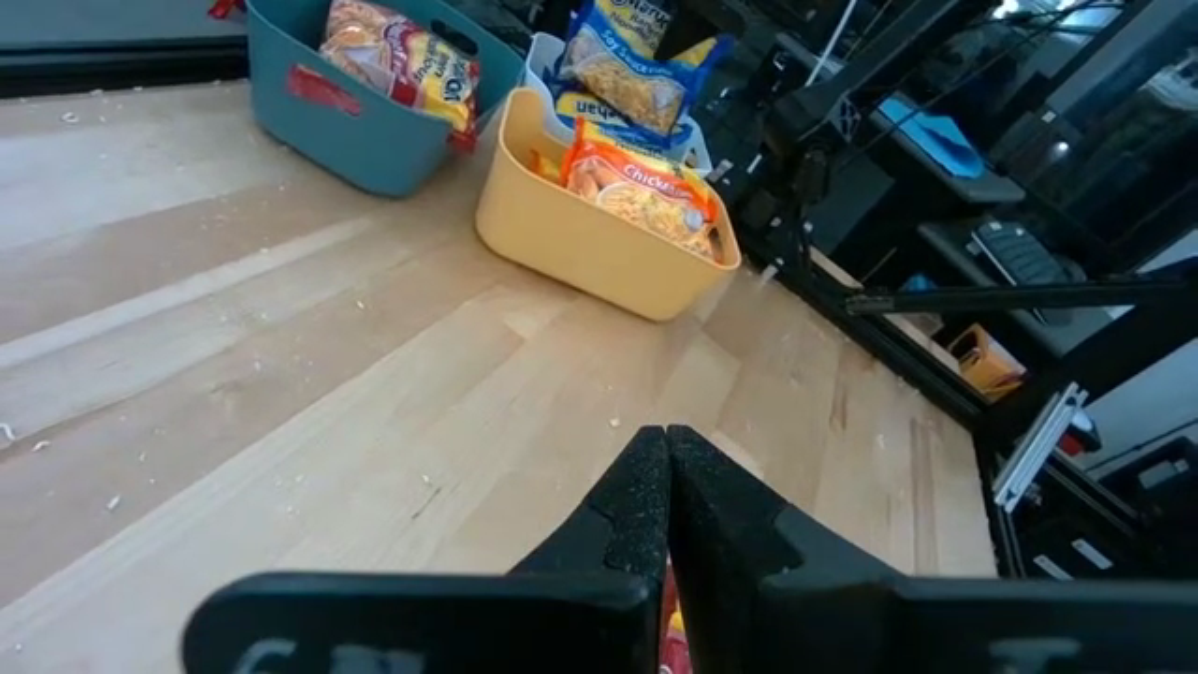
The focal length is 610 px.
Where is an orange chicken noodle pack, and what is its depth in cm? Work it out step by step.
Position in the image: (629, 180)
Edge pixels: (568, 152), (713, 221)
Apparent span = √((713 − 568)² + (221 − 152)²) = 161 px
Real span ≈ 12.9 cm
Distance from the camera = focal length × real span ÷ apparent span = 610 × 12.9 ÷ 161 = 48.9 cm
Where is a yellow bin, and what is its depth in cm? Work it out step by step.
Position in the image: (543, 227)
Edge pixels: (494, 159), (709, 287)
Apparent span = √((709 − 494)² + (287 − 159)²) = 250 px
Real span ≈ 18.9 cm
Distance from the camera = focal length × real span ÷ apparent span = 610 × 18.9 ÷ 250 = 46.1 cm
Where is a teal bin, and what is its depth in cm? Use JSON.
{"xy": [377, 141], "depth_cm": 39.8}
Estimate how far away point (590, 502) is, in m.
0.074
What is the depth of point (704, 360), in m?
0.514
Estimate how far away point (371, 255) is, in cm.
39.3
